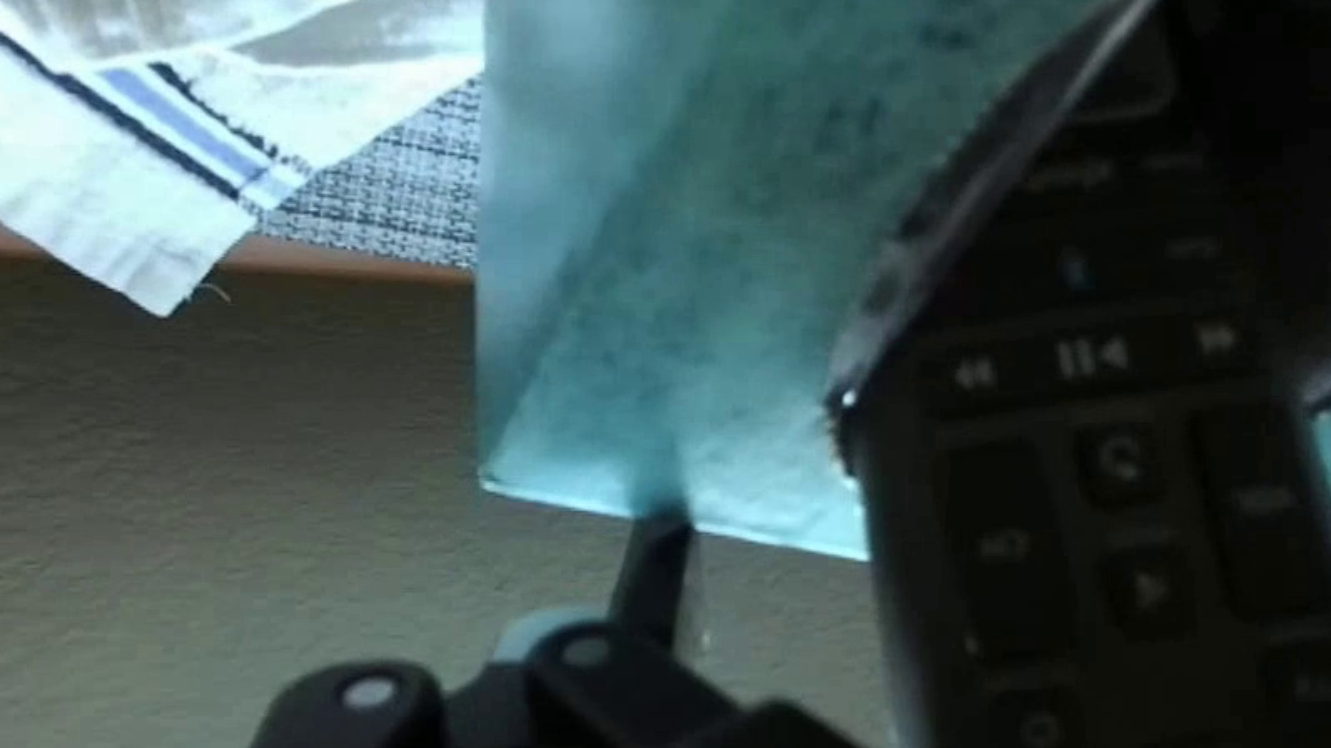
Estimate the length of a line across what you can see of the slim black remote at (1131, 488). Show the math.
Physical span ≈ 4.2 cm
Opposite edges: (876, 573), (1306, 430)
Span in the image = √((1306 − 876)² + (573 − 430)²) = 453 px
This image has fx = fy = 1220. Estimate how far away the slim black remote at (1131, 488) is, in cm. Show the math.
Distance = focal length × physical span / span in the image = 1220 × 4.2 / 453 = 11.3 cm
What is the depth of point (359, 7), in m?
0.20
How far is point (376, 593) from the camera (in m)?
0.31
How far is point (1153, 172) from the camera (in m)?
0.13
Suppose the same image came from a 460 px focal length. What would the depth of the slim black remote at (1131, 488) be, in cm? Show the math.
Distance = focal length × physical span / span in the image = 460 × 4.2 / 453 = 4.3 cm
